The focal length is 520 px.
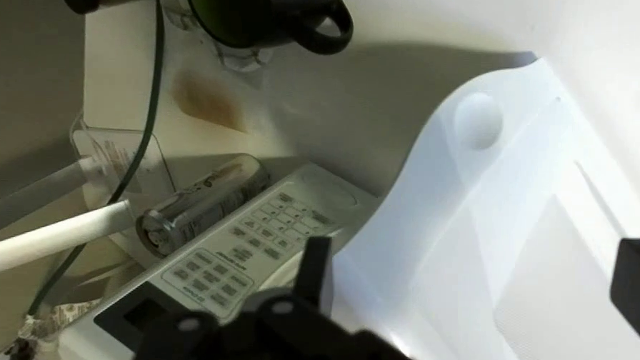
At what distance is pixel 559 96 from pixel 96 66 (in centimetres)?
60.5

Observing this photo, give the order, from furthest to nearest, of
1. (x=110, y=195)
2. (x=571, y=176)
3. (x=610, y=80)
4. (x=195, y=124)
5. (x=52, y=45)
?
(x=52, y=45) → (x=110, y=195) → (x=195, y=124) → (x=571, y=176) → (x=610, y=80)

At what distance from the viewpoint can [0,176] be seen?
4.129 ft

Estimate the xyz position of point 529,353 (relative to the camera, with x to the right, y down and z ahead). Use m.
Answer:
(0.213, 0.177, 0.509)

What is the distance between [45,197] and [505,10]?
2.464 ft

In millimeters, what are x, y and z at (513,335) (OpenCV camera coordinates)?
(195, 157, 509)

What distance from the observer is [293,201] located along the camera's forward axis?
1.656ft

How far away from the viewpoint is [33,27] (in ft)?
5.10

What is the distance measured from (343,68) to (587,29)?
0.22m

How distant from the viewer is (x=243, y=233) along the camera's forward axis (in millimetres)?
463

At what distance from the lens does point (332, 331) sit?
0.10 meters

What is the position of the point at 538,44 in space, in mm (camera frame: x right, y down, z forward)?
(164, -102, 383)

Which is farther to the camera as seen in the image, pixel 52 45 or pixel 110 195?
pixel 52 45

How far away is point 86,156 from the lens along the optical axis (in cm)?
87.4

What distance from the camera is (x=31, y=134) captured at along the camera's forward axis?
1.35 meters

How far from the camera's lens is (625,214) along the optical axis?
0.40 meters

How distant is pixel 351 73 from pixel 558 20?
0.19 metres

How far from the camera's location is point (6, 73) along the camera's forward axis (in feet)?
4.71

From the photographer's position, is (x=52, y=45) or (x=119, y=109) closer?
(x=119, y=109)

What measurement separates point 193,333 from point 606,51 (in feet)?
1.18

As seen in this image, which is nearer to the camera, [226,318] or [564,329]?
[226,318]

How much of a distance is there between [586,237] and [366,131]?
0.22m

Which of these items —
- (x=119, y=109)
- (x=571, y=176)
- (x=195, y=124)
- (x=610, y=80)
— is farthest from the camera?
(x=119, y=109)
